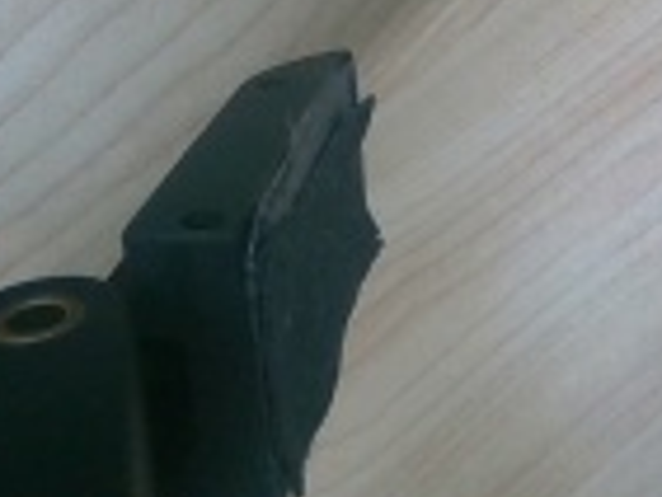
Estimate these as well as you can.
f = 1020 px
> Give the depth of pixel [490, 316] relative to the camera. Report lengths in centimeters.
Around 21.7cm
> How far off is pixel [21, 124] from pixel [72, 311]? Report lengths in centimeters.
Around 14.7cm
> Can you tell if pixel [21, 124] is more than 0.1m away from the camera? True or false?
True
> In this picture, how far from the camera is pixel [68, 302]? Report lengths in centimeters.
Around 8.2cm
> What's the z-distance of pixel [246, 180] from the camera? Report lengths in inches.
Around 3.4in
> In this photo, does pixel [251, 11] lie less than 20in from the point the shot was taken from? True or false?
True
